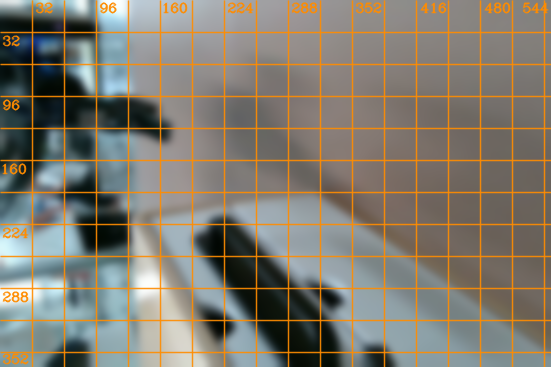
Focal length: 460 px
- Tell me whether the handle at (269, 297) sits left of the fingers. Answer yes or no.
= no
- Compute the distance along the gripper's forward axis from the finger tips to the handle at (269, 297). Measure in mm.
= 124
